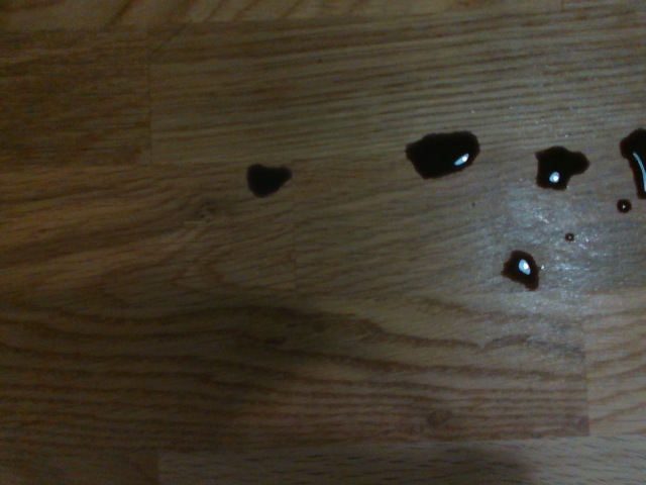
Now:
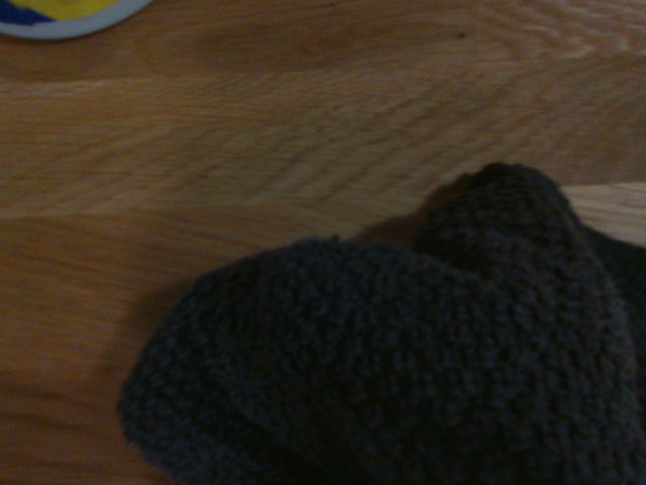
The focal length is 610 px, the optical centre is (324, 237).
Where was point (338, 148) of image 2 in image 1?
out of view
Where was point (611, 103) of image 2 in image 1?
out of view
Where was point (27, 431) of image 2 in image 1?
out of view
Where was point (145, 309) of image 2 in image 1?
out of view
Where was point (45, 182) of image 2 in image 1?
out of view
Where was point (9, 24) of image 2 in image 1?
out of view
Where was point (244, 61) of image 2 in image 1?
out of view
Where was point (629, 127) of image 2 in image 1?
out of view
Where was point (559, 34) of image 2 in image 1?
out of view
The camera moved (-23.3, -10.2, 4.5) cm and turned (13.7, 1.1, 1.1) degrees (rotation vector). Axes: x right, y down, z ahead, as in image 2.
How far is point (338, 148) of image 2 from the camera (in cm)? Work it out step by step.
Same point in image 1: out of view, so can't triangulate
Depth ~ 21.7 cm
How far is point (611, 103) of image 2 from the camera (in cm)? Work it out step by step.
Same point in image 1: out of view, so can't triangulate
Depth ~ 22.4 cm
